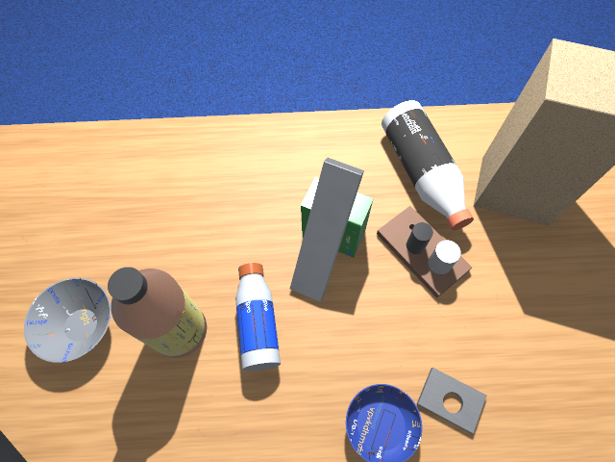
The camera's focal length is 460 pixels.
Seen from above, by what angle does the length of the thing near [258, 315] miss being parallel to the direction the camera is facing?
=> About 8 degrees
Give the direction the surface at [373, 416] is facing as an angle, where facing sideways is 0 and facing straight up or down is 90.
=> About 90 degrees
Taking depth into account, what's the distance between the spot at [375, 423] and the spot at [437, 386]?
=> About 8 cm
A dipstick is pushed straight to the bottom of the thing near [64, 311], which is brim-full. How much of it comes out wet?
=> About 3 cm
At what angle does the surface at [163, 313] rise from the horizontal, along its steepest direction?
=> About 60 degrees
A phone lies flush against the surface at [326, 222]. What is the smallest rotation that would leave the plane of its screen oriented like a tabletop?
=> About 55 degrees
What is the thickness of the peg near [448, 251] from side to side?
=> About 3 cm
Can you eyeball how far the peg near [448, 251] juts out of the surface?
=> About 4 cm
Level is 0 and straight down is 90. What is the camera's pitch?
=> About 65 degrees
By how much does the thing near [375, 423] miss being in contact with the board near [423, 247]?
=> About 13 cm
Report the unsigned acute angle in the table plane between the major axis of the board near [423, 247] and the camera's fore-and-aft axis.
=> About 37 degrees
